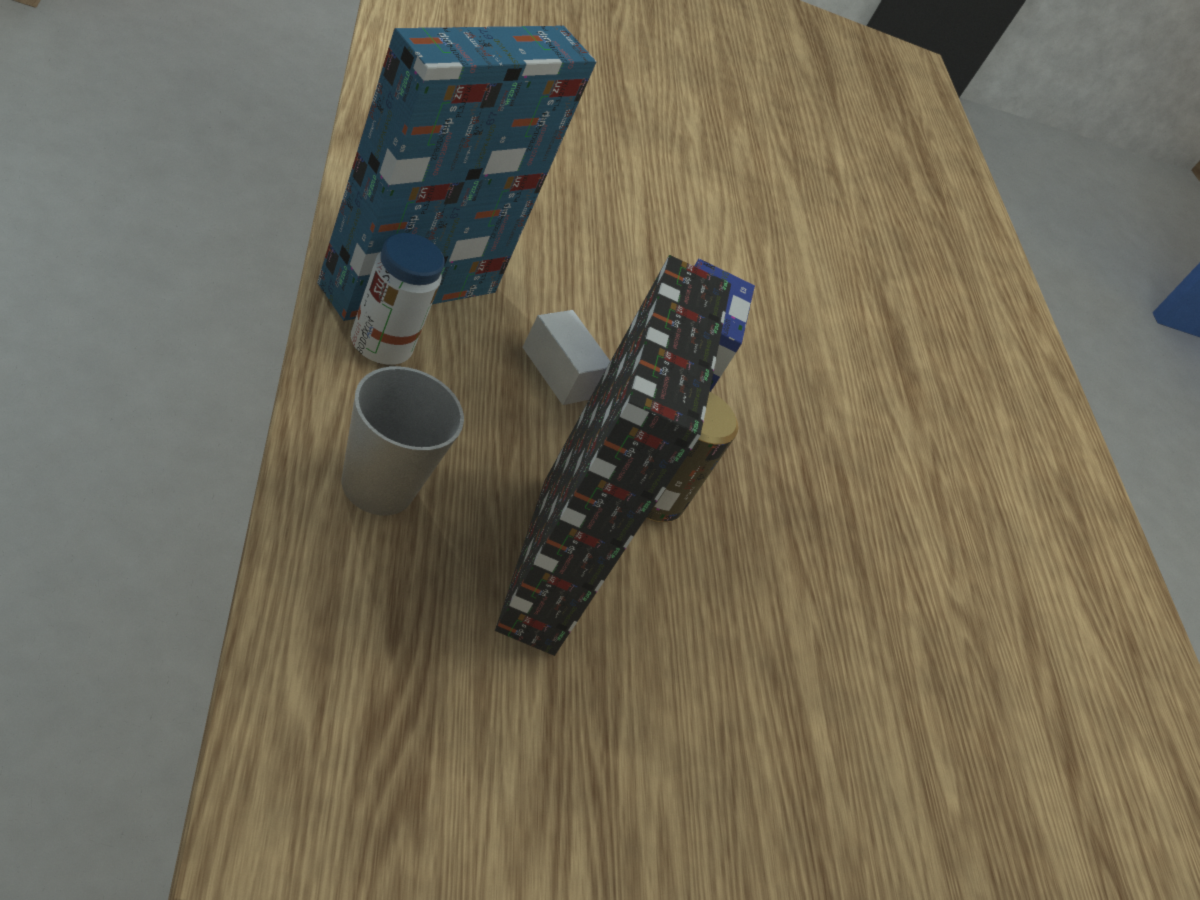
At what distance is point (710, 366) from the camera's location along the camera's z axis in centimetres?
87.8

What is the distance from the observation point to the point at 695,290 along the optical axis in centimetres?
93.3

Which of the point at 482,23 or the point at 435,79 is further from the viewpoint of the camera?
the point at 482,23

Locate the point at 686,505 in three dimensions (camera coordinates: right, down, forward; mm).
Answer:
(81, 52, 1154)

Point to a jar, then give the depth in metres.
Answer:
(397, 298), 1.093 metres

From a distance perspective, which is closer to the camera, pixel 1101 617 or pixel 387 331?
pixel 387 331

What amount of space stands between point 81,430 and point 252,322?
37.9cm

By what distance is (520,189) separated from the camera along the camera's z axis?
3.868 feet

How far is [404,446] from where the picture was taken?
3.150 ft

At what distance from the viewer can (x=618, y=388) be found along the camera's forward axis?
0.90m

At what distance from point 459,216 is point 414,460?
0.29 meters

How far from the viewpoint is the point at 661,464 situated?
849 mm

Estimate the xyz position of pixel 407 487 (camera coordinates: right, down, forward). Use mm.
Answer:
(-157, 31, 1010)

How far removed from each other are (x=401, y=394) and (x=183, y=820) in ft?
2.53

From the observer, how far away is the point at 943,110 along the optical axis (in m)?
2.06

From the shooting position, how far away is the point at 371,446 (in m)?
0.97

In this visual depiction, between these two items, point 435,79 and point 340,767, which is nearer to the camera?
point 340,767

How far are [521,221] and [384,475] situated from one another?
1.145ft
